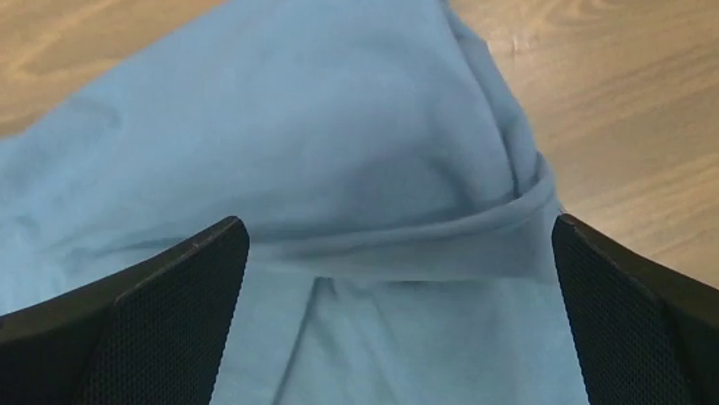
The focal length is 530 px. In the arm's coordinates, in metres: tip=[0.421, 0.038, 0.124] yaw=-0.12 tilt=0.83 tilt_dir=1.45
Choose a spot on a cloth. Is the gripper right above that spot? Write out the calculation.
Cloth: at (331, 110)
Where the gripper would land: (401, 202)
Error right in the picture: about -0.028 m
Error up in the picture: about 0.036 m
Picture right, in the arm's axes = (cos(yaw), sin(yaw)) = (cos(-0.12), sin(-0.12)) = (0.993, -0.120)
Picture up, in the arm's axes = (-sin(yaw), cos(yaw)) = (0.120, 0.993)
Move = error right * picture right + error up * picture up = -0.028 * (0.993, -0.120) + 0.036 * (0.120, 0.993) = (-0.023, 0.039) m
New position = tip + move = (0.421, 0.038) + (-0.023, 0.039) = (0.398, 0.077) m
Distance to move = sqrt((-0.023)^2 + 0.039^2) = 0.045 m
Lined up (within 0.02 m)? 0.045 >= 0.02, so no
